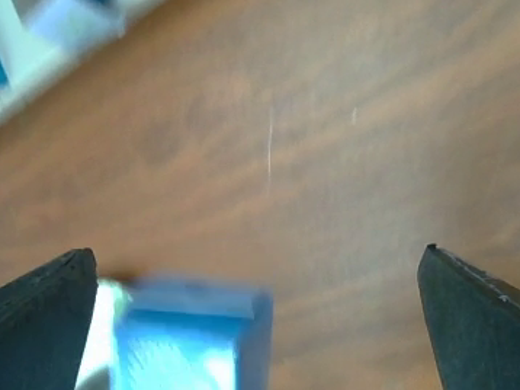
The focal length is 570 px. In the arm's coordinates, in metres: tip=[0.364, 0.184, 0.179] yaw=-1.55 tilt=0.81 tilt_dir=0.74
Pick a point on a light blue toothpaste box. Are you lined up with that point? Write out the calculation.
Light blue toothpaste box: at (193, 342)
Where the gripper would land if it went straight down: (449, 146)
Error right in the picture ≈ -0.011 m
Error up in the picture ≈ -0.022 m
Picture right, in the arm's axes = (cos(yaw), sin(yaw)) = (cos(-1.55), sin(-1.55)) = (0.021, -1.000)
Picture up, in the arm's axes = (-sin(yaw), cos(yaw)) = (1.000, 0.021)
Move = error right × picture right + error up × picture up = -0.011 × (0.021, -1.000) + (-0.022) × (1.000, 0.021) = (-0.022, 0.011) m
New position = tip + move = (0.364, 0.184) + (-0.022, 0.011) = (0.342, 0.195) m
Length of the move = √((-0.022)² + 0.011²) = 0.025 m
Lined up (within 0.02 m)? 0.025 ≥ 0.02, so no
